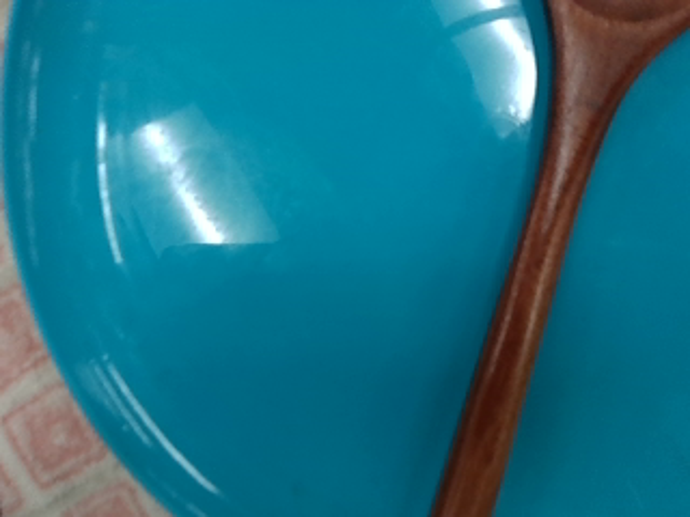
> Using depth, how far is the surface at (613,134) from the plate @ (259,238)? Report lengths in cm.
about 6.6 cm
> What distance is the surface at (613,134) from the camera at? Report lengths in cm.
about 11.6 cm
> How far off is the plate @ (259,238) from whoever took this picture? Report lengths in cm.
about 12.2 cm
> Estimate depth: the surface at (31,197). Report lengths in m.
about 0.120 m
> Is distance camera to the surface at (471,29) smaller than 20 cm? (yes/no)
yes
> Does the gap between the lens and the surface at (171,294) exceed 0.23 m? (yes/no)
no
